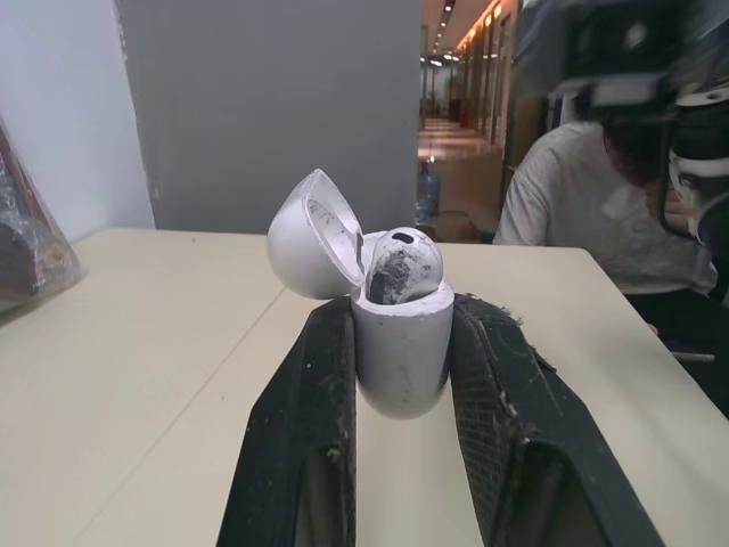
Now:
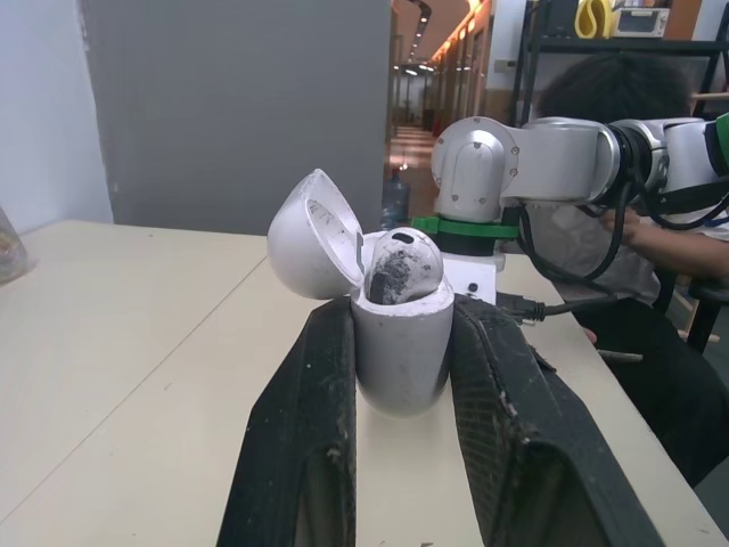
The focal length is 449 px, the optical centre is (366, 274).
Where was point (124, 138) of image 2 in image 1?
[163, 143]
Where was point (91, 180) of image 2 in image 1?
[133, 187]
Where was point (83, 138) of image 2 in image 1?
[124, 145]
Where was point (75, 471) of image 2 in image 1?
[147, 487]
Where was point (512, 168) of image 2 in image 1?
moved
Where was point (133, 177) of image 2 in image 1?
[173, 181]
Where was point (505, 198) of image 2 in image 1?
moved
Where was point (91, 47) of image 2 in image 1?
[129, 54]
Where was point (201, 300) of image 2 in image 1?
[251, 305]
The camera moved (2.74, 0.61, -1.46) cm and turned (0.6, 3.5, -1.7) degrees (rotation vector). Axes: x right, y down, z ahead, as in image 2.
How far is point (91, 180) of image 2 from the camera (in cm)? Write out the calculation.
Same point in image 1: (133, 187)
Lens distortion: small
Without the rotation = (133, 187) rotated by (-0.6, -3.5, 1.7) degrees = (100, 181)
Parallax in x = 100 − 91 = 9 px, too small to triangulate
Estimated depth ≈ 77.7 cm
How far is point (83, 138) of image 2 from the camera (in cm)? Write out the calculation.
Same point in image 1: (124, 145)
Lens distortion: small
Without the rotation = (124, 145) rotated by (-0.6, -3.5, 1.7) degrees = (92, 138)
Parallax in x = 92 − 83 = 9 px, too small to triangulate
Estimated depth ≈ 75.1 cm
